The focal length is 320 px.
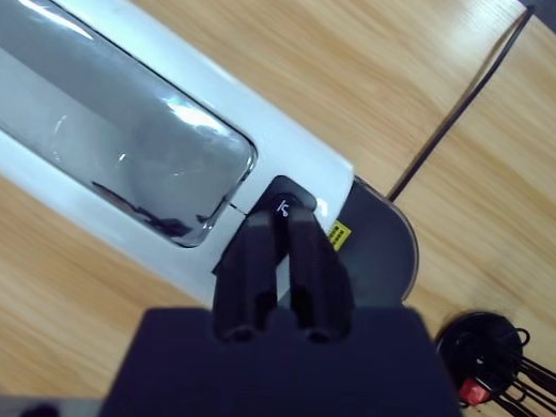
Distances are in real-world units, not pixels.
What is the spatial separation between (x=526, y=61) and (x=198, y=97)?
41.0 cm

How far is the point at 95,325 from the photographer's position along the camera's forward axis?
0.329 metres

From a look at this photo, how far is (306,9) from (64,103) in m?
0.306

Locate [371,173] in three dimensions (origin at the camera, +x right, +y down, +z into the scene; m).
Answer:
(0.103, -0.038, 0.351)

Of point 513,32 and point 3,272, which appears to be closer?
point 3,272

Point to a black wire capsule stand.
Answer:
[480, 352]

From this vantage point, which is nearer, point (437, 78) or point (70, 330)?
point (70, 330)

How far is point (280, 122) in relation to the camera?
139 mm

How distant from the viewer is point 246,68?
344mm

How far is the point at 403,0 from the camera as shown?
356mm

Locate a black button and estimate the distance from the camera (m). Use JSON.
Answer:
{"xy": [280, 190], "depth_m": 0.126}

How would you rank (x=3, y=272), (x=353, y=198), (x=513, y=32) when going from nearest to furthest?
(x=353, y=198), (x=3, y=272), (x=513, y=32)

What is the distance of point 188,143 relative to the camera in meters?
0.123

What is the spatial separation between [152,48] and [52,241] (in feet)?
0.937

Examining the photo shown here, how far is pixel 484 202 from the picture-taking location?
0.361 m

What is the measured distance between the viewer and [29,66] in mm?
118

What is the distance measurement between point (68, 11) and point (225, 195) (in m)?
0.090

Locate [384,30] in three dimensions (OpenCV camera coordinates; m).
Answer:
(0.114, -0.191, 0.355)

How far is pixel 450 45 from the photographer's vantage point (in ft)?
1.176
